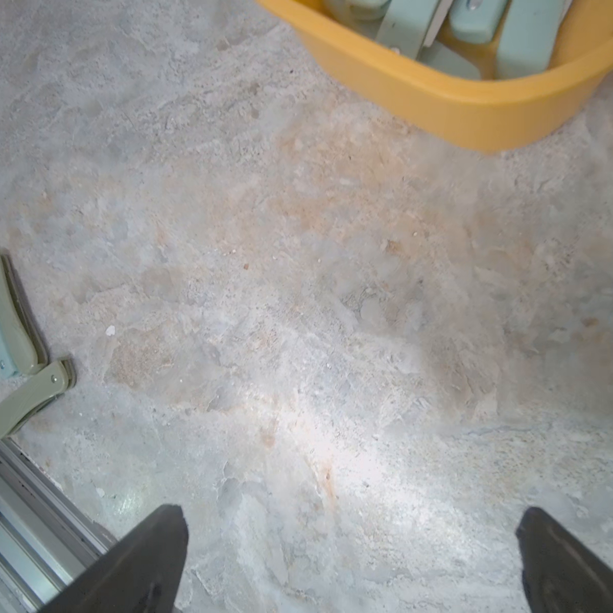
Operator: how far is the yellow tub at x=477, y=111 away from the gripper tips
Answer in cm. Reply in plain English.
Robot: Estimated at 11.9 centimeters.
